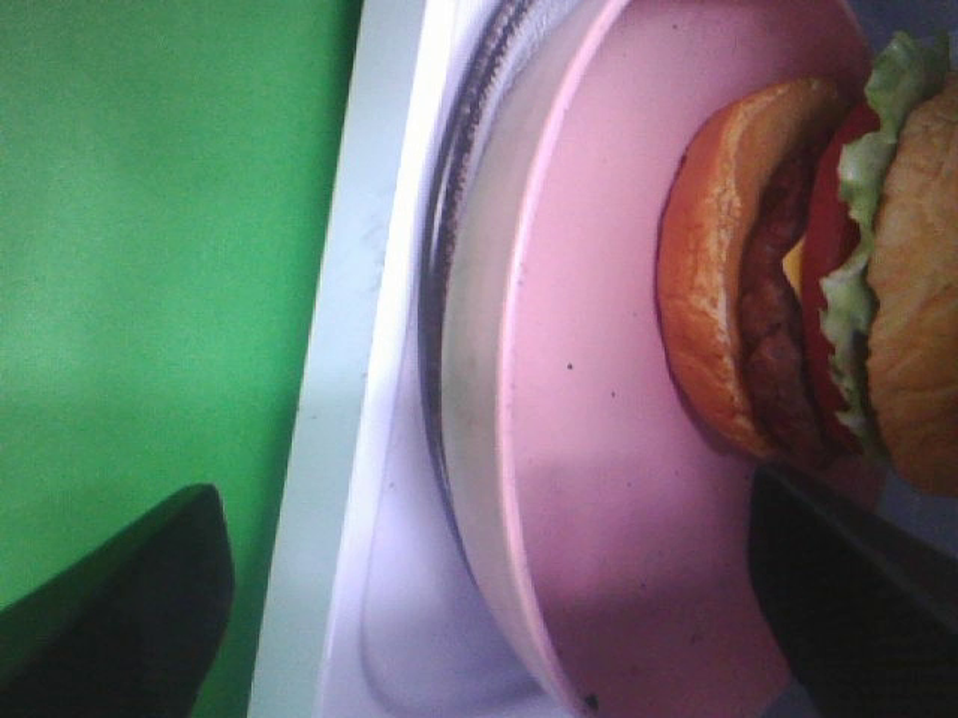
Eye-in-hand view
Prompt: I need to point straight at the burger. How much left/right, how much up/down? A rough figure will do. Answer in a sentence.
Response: Aiming the tool tip at the burger without moving forward requires 8 centimetres right and 2 centimetres up.

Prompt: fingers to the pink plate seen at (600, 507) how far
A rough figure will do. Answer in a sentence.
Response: From the end effector fingertips to the pink plate it is 9 centimetres.

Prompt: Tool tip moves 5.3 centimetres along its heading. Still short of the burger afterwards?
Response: Yes.

